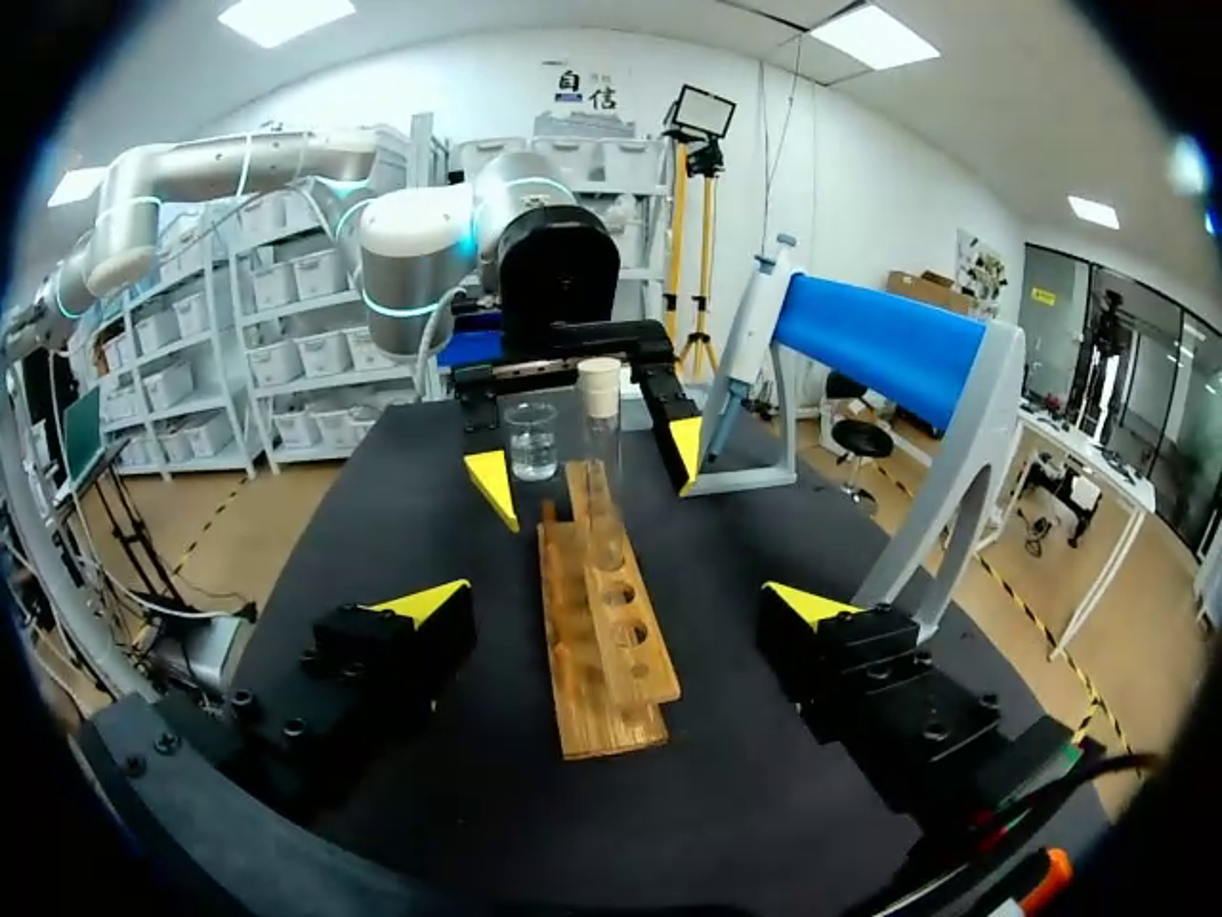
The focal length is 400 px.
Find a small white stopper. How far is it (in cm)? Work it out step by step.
Location: (600, 371)
Opposite edges: (598, 358), (598, 417)
Size in the image = 417 - 358 = 59 px
True size ≈ 3.0 cm
Distance = focal length · true size / size in the image = 400 · 3.0 / 59 = 20.3 cm
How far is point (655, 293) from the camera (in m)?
2.27
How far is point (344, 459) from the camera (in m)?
1.99
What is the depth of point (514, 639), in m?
0.29
